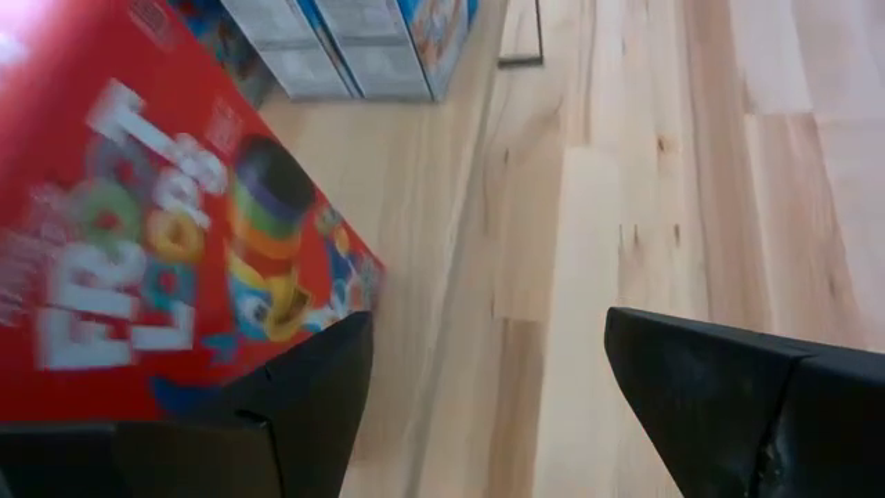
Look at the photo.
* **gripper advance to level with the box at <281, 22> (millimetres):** 117
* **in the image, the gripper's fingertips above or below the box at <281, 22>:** below
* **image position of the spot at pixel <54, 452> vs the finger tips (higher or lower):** lower
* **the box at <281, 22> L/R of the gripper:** left
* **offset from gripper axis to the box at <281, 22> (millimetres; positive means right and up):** -82, 83
